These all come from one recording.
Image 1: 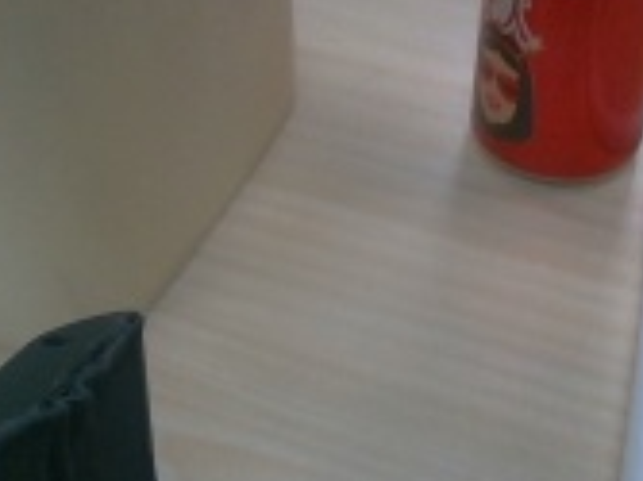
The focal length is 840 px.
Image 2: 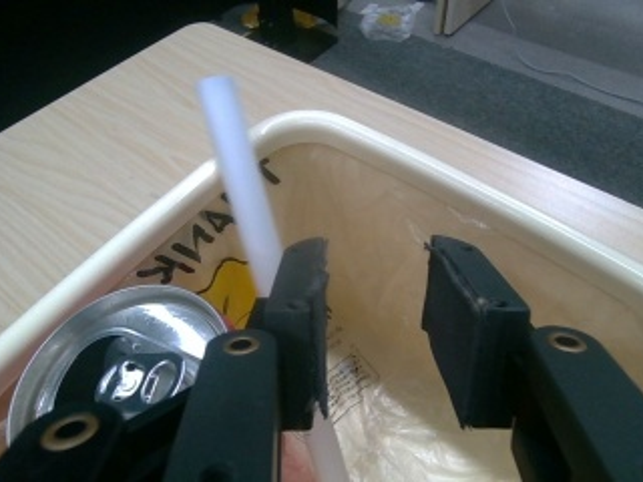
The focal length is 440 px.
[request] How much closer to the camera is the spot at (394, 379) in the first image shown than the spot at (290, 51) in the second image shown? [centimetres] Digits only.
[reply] 129.8
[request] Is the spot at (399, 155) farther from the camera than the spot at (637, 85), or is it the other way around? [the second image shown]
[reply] spot at (637, 85)
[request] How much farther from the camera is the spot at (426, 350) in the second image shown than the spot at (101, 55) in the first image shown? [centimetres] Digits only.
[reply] 3.2
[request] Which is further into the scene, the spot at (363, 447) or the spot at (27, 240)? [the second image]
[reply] spot at (27, 240)
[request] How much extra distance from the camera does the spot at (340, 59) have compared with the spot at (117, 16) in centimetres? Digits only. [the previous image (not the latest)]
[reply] 12.8
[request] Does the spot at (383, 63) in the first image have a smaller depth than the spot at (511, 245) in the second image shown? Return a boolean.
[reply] False
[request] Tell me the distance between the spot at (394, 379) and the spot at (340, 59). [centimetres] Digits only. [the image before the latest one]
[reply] 14.1
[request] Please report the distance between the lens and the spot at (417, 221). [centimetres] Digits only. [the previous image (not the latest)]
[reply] 25.8
